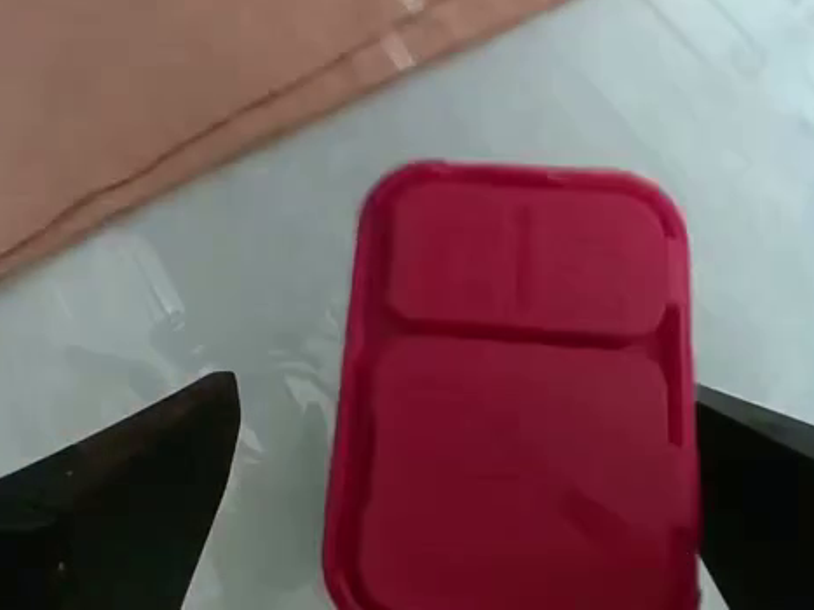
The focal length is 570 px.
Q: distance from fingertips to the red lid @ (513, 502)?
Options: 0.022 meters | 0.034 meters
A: 0.034 meters
